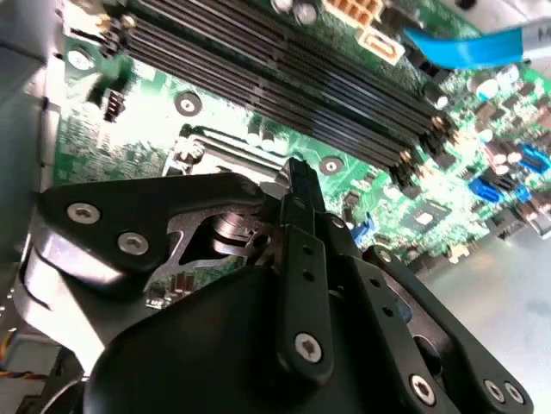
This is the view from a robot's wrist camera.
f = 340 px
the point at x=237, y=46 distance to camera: 126 mm
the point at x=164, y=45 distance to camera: 124 mm
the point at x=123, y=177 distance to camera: 173 mm
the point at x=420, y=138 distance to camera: 155 mm
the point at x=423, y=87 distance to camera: 143 mm
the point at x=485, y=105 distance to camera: 147 mm
